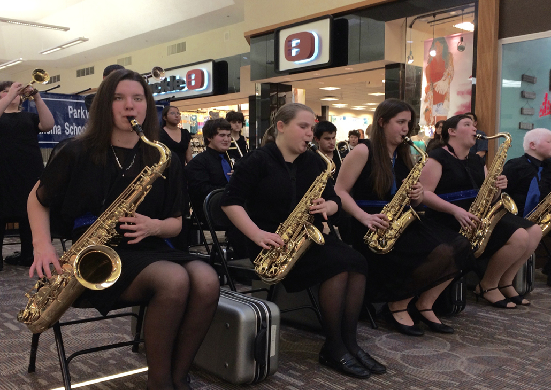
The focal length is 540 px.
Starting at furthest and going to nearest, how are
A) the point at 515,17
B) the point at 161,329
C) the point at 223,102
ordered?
the point at 223,102 → the point at 515,17 → the point at 161,329

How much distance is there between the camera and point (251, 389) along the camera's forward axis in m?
2.36

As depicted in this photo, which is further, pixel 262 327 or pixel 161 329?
pixel 262 327

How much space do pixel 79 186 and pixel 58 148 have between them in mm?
191

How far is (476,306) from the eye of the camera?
3.75 metres

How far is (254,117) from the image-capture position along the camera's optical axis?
1192cm

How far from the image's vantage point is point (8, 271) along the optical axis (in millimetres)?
4990

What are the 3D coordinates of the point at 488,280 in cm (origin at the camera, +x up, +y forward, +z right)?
(-61, 378, 152)

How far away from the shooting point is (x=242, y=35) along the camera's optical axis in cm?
1450

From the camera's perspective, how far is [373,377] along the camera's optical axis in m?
2.48

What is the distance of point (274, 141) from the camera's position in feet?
10.4

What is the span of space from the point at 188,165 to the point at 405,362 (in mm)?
2835

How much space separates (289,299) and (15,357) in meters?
1.50

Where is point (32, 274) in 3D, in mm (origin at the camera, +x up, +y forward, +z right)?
(-299, 2097, -911)

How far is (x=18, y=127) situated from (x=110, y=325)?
238cm

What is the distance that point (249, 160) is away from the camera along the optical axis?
2807 mm

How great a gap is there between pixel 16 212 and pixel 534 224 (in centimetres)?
424

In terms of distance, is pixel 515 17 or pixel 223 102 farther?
pixel 223 102

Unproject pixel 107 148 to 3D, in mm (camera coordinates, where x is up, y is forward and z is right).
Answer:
(187, 2252, -676)

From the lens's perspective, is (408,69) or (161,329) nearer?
(161,329)

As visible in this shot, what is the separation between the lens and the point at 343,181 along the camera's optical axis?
3.27 m

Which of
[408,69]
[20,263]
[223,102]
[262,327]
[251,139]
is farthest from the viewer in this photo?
[223,102]

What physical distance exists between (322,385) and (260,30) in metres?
9.09
